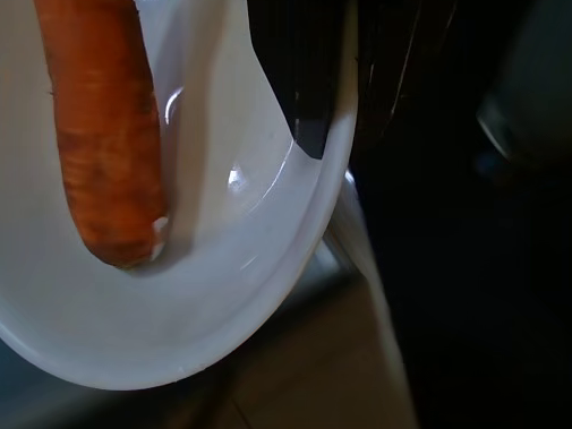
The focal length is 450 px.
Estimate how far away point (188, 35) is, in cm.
14.6
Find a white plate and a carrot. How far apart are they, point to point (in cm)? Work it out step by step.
White plate: at (99, 325), depth ~ 13.1 cm
Carrot: at (104, 103), depth ~ 12.3 cm
Difference in the image plane ~ 6.3 cm
Depth difference = 13.1 - 12.3 = 0.8 cm
Total distance = sqrt(difference in the image plane**2 + depth difference**2) = sqrt(6.3**2 + 0.8**2) = 6.4 cm
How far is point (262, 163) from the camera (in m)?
0.130
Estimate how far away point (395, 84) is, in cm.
7.2
